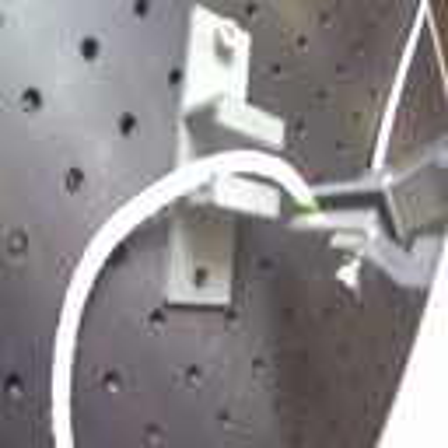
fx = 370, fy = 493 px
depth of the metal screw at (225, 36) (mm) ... 139
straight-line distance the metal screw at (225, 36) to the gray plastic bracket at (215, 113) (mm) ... 36
